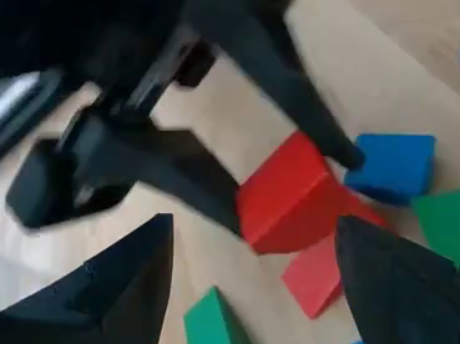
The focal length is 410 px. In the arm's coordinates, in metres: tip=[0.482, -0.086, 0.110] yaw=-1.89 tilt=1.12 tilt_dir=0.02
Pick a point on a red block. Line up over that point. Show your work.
Red block: at (284, 193)
Spot straight below the gripper: (388, 331)
Gap right in the picture ≈ 0.002 m
Gap up in the picture ≈ 0.021 m
Picture right, in the arm's axes = (cos(yaw), sin(yaw)) = (cos(-1.89), sin(-1.89)) = (-0.314, -0.949)
Picture up, in the arm's axes = (-sin(yaw), cos(yaw)) = (0.949, -0.314)
Move = gap right × picture right + gap up × picture up = 0.002 × (-0.314, -0.949) + 0.021 × (0.949, -0.314) = (0.019, -0.008) m
Target = tip + move = (0.482, -0.086) + (0.019, -0.008) = (0.501, -0.094) m
Length of the move = √(0.019² + (-0.008)²) = 0.021 m
Lined up already (within 0.02 m)? 0.021 ≥ 0.02, so no
